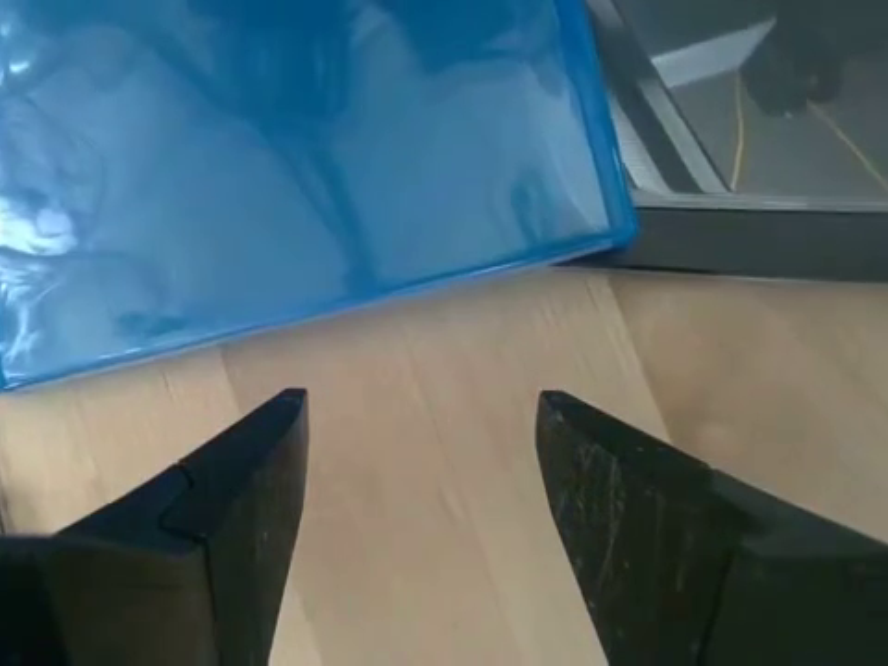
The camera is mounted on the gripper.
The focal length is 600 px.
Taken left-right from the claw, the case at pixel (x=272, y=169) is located 33 mm left.
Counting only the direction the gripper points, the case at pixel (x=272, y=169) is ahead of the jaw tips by 55 mm.
